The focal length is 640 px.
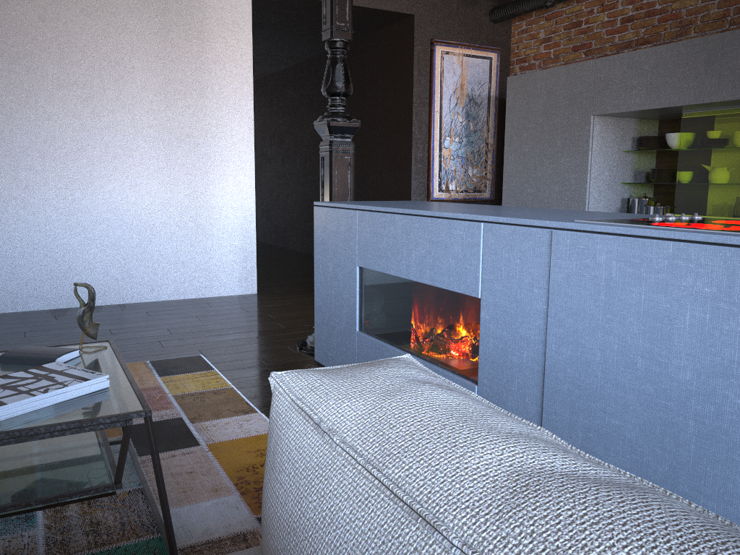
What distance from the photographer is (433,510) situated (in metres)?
0.63

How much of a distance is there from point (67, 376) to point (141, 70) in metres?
3.68

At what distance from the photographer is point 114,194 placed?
4.76 metres

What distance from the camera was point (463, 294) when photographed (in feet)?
7.22

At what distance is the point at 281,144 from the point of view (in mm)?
8857

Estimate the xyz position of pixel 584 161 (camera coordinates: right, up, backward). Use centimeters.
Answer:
(155, 87, -463)

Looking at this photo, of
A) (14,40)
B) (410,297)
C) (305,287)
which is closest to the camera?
(410,297)

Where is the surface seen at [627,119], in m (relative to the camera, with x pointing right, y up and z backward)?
(1.90, 1.19, -4.71)

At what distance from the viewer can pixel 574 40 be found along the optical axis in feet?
18.2

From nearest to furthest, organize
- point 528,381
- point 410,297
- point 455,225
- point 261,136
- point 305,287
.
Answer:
1. point 528,381
2. point 455,225
3. point 410,297
4. point 305,287
5. point 261,136

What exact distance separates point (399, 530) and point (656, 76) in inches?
164

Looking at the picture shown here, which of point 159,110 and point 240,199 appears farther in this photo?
point 240,199

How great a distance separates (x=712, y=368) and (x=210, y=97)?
14.5 feet

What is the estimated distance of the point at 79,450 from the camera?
1.79 m

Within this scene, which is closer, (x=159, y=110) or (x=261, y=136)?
(x=159, y=110)

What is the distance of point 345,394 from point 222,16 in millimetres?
4741

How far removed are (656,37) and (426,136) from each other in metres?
2.05

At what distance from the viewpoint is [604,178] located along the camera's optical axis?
4690 mm

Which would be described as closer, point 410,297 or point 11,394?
point 11,394

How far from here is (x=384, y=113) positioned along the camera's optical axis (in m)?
6.32

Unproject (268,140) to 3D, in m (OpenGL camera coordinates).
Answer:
(-1.47, 2.05, -9.30)

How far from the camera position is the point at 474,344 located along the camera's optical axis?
2.16 meters

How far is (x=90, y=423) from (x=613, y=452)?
50.2 inches
